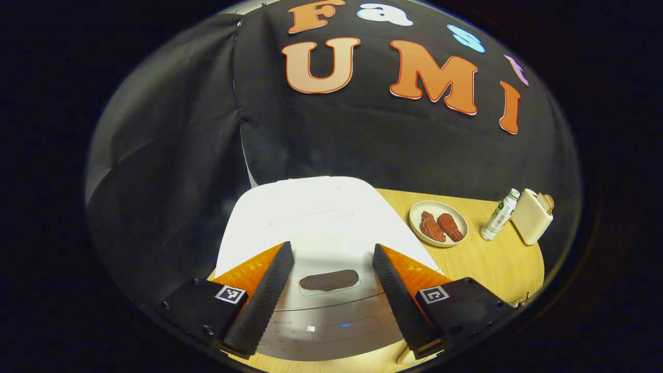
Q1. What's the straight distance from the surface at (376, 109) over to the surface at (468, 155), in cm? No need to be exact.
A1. 42 cm.

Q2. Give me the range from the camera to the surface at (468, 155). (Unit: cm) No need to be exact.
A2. 48 cm.

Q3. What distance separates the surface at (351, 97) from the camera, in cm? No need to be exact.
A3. 48 cm.

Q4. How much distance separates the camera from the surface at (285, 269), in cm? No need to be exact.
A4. 13 cm.

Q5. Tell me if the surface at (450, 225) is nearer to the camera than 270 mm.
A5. No.

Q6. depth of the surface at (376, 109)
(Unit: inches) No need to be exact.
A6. 19 in.

